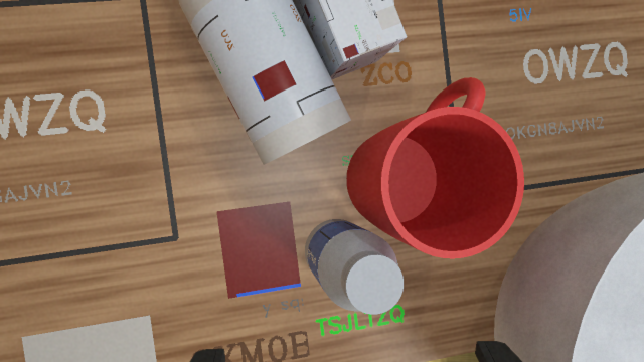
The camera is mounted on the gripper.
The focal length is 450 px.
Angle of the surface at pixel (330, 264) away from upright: 26 deg
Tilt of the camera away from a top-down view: 10 deg
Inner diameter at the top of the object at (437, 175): 2.8 inches
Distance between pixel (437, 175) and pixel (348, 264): 5.2 inches
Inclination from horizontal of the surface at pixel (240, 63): 34 deg
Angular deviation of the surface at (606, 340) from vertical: 90 deg
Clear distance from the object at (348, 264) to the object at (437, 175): 0.2 inches
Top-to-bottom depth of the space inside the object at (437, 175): 3.7 inches
